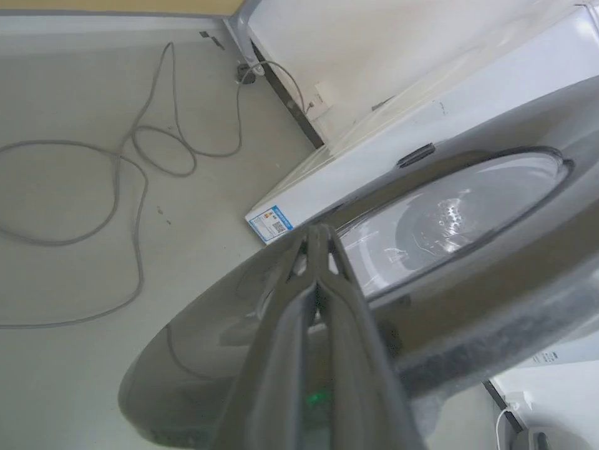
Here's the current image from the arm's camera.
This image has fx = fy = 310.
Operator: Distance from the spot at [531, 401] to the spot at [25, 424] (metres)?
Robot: 1.747 m
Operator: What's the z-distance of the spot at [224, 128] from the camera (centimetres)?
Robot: 86.6 cm
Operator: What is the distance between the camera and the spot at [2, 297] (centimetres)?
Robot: 45.1 cm
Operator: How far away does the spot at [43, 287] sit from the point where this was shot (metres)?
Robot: 0.489 m
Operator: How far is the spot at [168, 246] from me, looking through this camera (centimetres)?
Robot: 64.8 cm
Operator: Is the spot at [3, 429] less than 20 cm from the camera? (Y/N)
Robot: N
